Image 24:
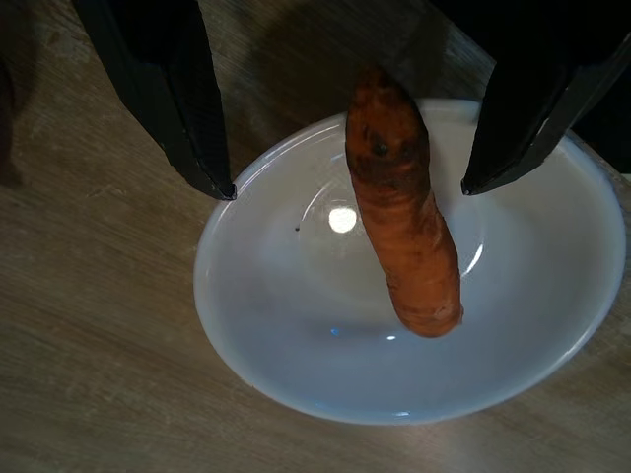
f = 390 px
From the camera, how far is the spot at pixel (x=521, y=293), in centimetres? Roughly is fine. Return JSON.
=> {"answer_cm": 18}
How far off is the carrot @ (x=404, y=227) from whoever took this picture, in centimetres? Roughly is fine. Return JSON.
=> {"answer_cm": 12}
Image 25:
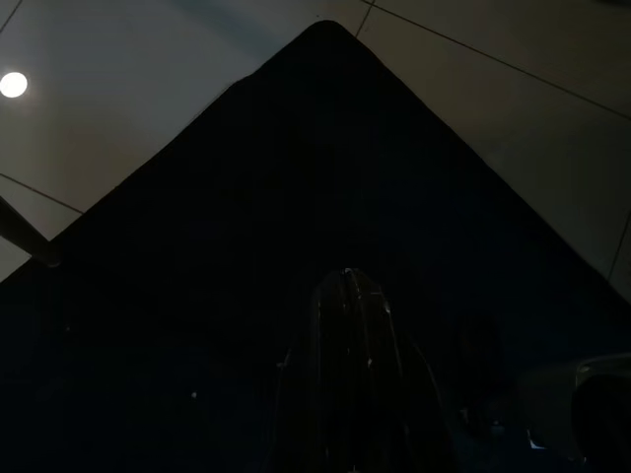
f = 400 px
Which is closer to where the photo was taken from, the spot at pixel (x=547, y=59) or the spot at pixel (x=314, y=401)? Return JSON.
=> {"answer": "spot at pixel (x=314, y=401)"}
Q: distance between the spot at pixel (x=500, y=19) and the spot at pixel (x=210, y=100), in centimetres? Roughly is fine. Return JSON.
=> {"answer_cm": 63}
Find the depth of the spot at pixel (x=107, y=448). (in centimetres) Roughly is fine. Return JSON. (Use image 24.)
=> {"answer_cm": 32}
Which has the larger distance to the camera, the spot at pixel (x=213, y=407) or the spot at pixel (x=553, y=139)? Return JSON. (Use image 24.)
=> {"answer": "spot at pixel (x=213, y=407)"}
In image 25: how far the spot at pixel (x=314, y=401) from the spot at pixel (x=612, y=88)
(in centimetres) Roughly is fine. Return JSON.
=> {"answer_cm": 106}
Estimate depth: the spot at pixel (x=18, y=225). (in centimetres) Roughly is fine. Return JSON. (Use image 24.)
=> {"answer_cm": 19}
